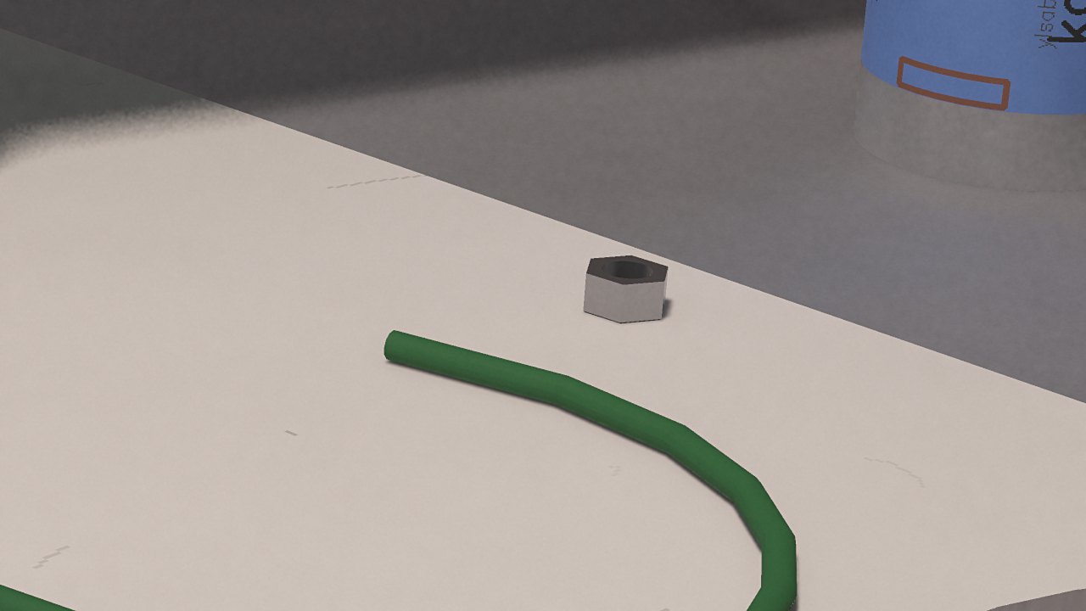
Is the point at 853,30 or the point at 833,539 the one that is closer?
the point at 833,539

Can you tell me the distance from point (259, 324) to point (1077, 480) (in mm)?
131

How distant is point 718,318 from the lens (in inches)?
21.48

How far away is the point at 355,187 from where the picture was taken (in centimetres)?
59.6

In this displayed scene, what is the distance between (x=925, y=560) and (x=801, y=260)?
0.12m

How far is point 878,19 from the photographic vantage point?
0.63m

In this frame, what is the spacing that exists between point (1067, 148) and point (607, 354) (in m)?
0.13

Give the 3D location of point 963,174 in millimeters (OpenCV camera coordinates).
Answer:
(79, -24, 624)

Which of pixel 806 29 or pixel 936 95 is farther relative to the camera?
pixel 806 29

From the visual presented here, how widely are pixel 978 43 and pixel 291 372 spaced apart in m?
0.17

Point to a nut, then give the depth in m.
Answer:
(625, 288), 0.538 m

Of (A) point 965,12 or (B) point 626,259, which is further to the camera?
(A) point 965,12

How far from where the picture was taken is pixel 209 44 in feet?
2.22

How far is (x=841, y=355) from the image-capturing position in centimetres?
53.4

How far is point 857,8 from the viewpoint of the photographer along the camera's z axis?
0.74m

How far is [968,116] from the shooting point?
0.62m

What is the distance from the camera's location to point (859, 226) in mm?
597

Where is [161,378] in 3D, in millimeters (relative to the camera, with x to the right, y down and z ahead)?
(-58, 11, 505)
